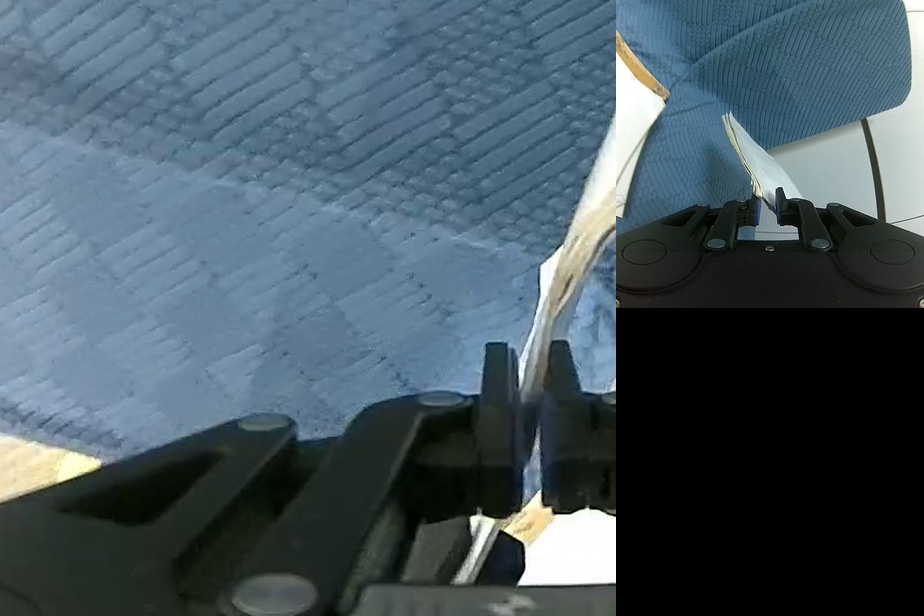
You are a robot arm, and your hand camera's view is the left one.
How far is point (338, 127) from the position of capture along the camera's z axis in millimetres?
441

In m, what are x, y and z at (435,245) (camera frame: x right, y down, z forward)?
(0.083, -0.041, 0.520)

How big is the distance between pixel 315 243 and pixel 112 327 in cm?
17.5

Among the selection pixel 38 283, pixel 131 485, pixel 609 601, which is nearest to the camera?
pixel 609 601

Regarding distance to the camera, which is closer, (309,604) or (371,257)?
(309,604)

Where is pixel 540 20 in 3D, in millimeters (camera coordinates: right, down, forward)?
(123, -156, 407)

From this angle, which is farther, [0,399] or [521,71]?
[0,399]

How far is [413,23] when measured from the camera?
406 millimetres

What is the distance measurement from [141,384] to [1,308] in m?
0.12

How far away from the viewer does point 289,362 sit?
611mm

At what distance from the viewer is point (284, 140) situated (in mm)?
444

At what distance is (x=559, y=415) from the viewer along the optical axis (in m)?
0.10

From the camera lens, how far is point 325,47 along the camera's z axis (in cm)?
41.4

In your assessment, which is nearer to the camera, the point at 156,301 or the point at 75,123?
the point at 75,123

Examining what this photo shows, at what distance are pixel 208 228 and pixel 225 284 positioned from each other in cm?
4.8

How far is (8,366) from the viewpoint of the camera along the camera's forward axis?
2.073 ft

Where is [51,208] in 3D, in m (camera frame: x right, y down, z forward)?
(-0.171, -0.058, 0.519)

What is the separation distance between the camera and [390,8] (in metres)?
0.40

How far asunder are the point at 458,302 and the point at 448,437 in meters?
0.47

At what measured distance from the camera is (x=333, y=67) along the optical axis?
0.42 m

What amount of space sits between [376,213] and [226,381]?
0.725 feet

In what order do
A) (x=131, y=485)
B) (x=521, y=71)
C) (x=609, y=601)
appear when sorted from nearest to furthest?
(x=609, y=601) → (x=131, y=485) → (x=521, y=71)

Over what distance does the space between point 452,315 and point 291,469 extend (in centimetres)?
49.1
